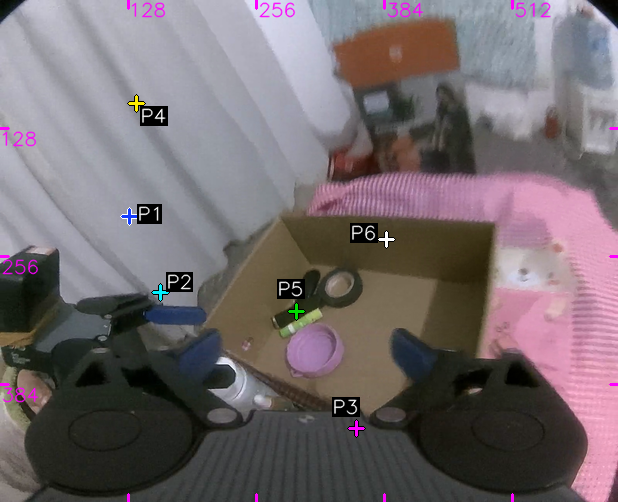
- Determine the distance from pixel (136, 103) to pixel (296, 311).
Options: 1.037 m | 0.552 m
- 1.037 m
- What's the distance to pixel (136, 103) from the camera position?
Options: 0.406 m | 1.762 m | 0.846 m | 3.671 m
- 0.846 m
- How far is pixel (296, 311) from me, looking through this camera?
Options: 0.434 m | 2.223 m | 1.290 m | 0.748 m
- 0.434 m
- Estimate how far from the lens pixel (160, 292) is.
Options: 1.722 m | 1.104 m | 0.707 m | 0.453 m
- 1.104 m
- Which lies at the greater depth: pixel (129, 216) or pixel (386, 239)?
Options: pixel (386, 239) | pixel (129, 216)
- pixel (129, 216)
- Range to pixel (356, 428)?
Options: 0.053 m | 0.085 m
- 0.053 m
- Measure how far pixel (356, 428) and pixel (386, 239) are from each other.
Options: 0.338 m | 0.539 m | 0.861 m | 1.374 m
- 0.338 m
